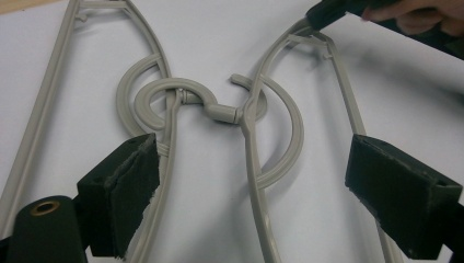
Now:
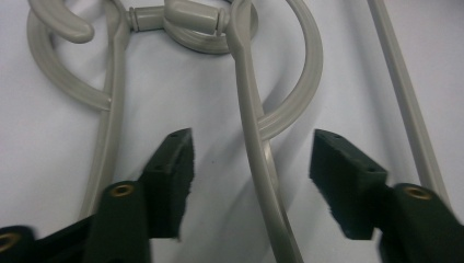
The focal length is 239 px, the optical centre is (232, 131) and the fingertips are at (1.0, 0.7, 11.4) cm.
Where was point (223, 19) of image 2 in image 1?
[239, 114]
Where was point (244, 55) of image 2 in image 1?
[250, 137]
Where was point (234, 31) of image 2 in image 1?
[245, 121]
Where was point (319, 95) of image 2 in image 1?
[299, 160]
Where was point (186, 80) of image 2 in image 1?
[216, 140]
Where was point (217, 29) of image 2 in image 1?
[234, 120]
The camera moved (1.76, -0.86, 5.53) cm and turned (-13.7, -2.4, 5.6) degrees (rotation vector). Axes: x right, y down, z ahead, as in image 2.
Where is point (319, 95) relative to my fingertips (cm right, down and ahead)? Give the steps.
In image 1: (299, 160)
Lens distortion: small
Corrected for the turn = (299, 160) rotated by (13.7, 2.4, -5.6) degrees = (310, 95)
Shift in x = 310 − 319 = -9 px, too small to triangulate
Depth by eye ≈ 14.8 cm
Right of the camera = (x − centre x) × depth ÷ focal length = (319 − 232) × 14.8 ÷ 239 = 5.4 cm
Down from the camera = (y − centre y) × depth ÷ focal length = (95 − 131) × 14.8 ÷ 239 = -2.2 cm
Offset = (right, down, depth) − fingertips = (5.4, -2.2, 14.8) − (1.0, 0.7, 11.4) = (4.4, -2.9, 3.4) cm
Between the fingers? no
